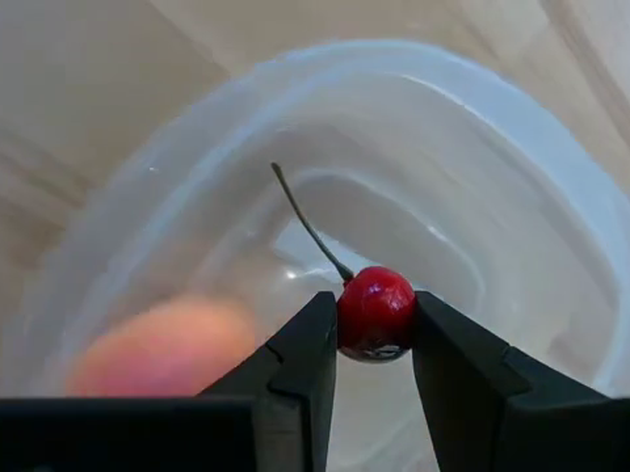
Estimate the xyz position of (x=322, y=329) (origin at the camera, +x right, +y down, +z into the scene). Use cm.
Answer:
(0.1, 1.8, 8.1)

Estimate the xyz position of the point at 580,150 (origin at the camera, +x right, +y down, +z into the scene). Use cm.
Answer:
(11.0, -3.6, 16.9)

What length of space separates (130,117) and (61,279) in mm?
53

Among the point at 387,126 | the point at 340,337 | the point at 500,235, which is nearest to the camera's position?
the point at 340,337

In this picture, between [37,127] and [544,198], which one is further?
[544,198]

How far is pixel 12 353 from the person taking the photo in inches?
5.23

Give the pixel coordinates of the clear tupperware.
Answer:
(575, 223)

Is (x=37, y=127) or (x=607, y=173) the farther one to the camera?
(x=607, y=173)

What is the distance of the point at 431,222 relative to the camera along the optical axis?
159 millimetres

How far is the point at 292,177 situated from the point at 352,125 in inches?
1.04

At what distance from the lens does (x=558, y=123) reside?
16.2 cm

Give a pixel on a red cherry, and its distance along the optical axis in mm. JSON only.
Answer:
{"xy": [376, 312], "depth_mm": 95}

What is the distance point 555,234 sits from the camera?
179 mm

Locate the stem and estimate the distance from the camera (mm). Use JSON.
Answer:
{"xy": [307, 226], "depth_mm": 146}

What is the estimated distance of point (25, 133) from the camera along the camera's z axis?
0.387ft

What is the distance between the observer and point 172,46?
0.120 metres

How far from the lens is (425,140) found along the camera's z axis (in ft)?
0.490

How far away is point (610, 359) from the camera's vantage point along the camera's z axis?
21.5 centimetres

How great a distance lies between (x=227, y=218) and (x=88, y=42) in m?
0.060

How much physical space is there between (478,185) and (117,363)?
0.468ft
